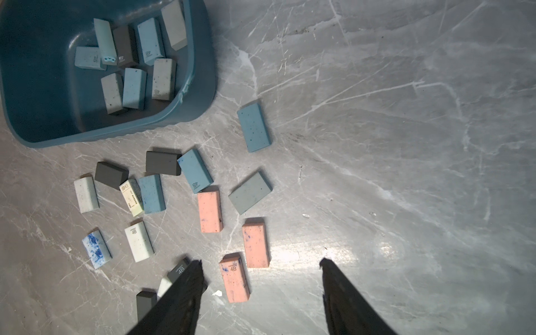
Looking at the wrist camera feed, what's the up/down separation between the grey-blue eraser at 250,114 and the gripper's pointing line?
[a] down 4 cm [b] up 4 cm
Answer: b
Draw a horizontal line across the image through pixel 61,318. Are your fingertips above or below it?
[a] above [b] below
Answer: a
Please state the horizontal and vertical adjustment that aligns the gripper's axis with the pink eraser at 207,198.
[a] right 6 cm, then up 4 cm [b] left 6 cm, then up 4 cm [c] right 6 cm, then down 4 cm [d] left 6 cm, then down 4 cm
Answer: d
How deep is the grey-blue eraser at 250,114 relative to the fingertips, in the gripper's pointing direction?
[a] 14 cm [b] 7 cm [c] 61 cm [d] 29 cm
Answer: a
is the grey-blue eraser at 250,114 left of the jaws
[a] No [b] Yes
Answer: b
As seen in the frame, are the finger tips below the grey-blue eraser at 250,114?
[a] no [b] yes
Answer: b
